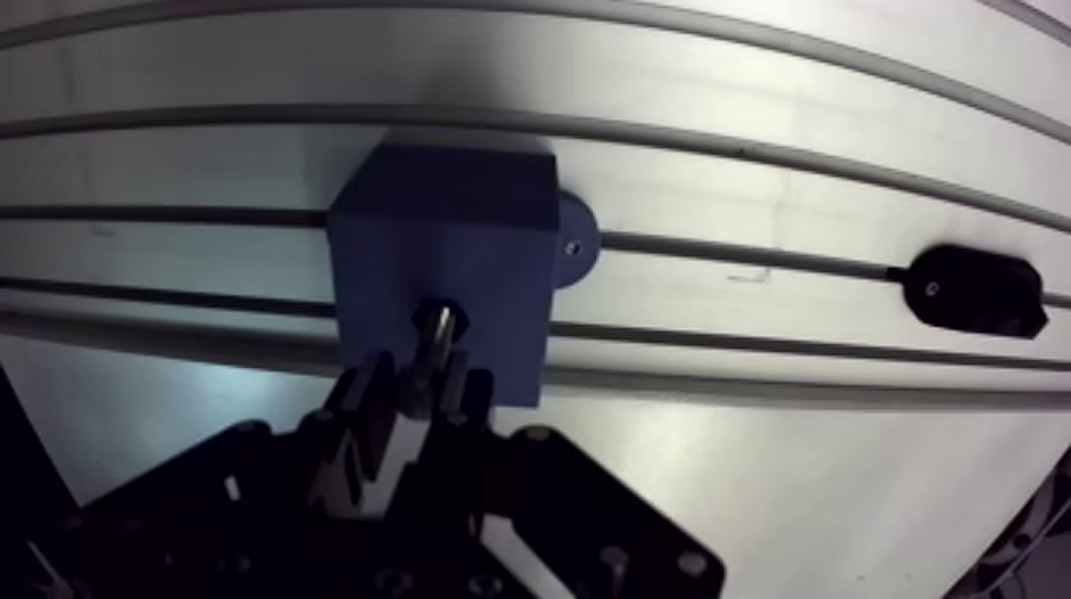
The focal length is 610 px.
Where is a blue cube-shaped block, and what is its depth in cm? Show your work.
Position in the image: (443, 211)
Endpoints: (333, 266), (554, 281)
Size in pixels = √((554 - 333)² + (281 - 266)²) = 222 px
Actual size ≈ 7.3 cm
Depth = focal length × actual size / size in pixels = 610 × 7.3 / 222 = 20.1 cm
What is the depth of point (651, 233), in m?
0.263
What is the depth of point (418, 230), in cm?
18.9
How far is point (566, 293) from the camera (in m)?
0.283
